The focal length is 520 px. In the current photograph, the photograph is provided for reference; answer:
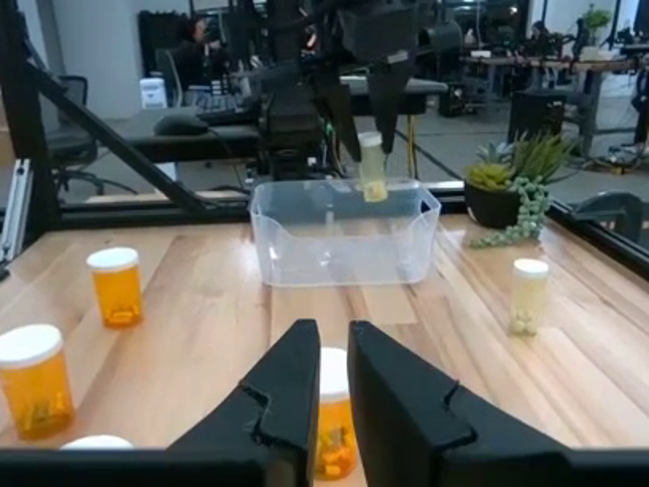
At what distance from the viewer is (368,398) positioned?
89 millimetres

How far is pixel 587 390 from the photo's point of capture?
0.381m

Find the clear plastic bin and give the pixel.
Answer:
(344, 233)

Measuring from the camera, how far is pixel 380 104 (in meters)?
0.462

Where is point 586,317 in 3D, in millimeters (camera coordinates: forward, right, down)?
(483, 236, 67)

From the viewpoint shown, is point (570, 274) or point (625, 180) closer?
point (570, 274)

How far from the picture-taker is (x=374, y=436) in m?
0.086

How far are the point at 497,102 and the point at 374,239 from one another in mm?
4447

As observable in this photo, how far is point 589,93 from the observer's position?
4.034 meters

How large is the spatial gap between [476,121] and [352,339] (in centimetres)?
477.3

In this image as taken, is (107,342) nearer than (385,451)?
No

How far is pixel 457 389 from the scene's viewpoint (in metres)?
0.076

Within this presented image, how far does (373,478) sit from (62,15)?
5.287m

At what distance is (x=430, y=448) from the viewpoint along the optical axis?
6.3 centimetres

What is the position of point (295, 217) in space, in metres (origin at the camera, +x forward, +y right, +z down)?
(0.652, -0.038, -0.033)

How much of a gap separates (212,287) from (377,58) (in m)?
0.286

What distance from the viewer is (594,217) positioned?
2.243ft

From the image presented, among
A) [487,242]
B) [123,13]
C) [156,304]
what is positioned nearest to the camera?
[156,304]
